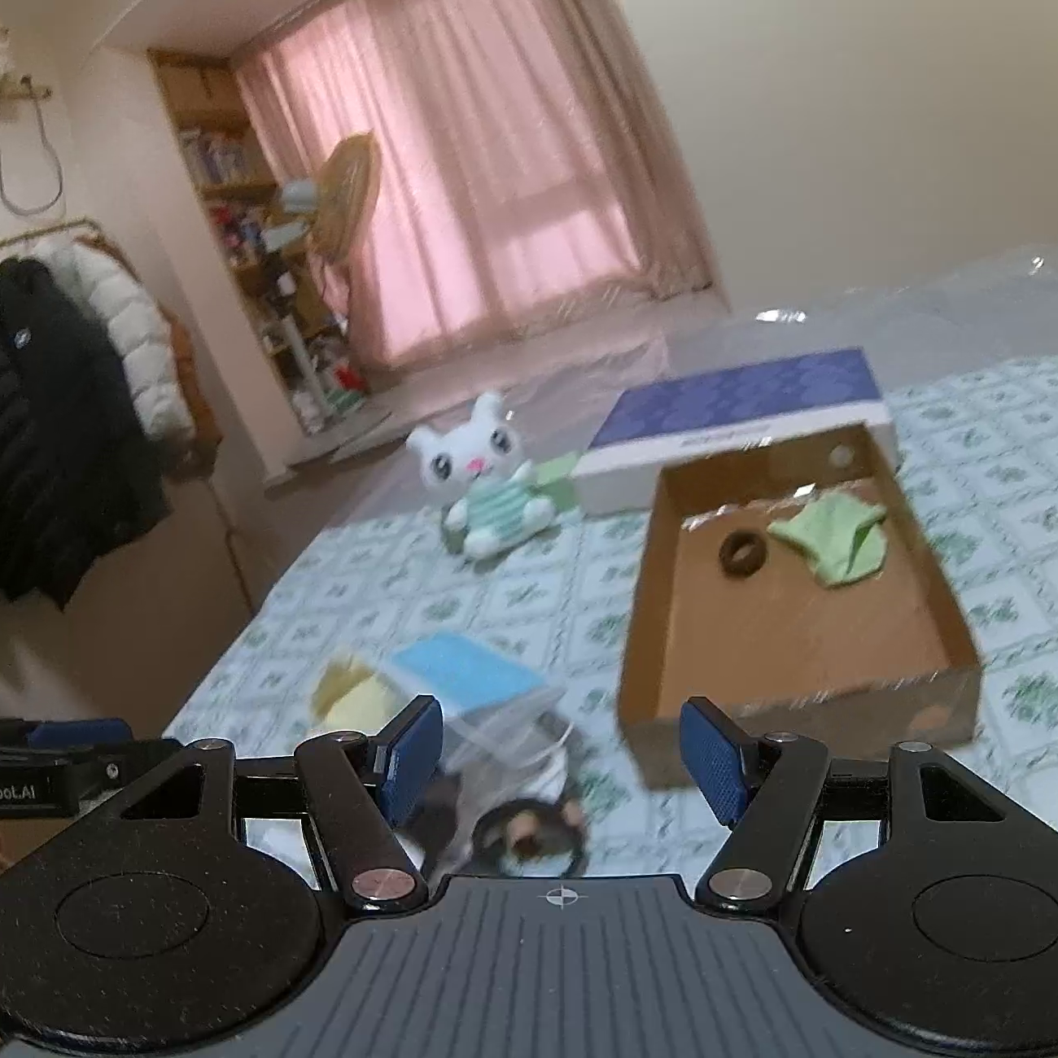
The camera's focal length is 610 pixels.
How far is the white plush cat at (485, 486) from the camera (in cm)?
70.7
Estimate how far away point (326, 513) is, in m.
1.782
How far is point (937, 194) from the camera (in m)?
1.031
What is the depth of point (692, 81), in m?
1.020
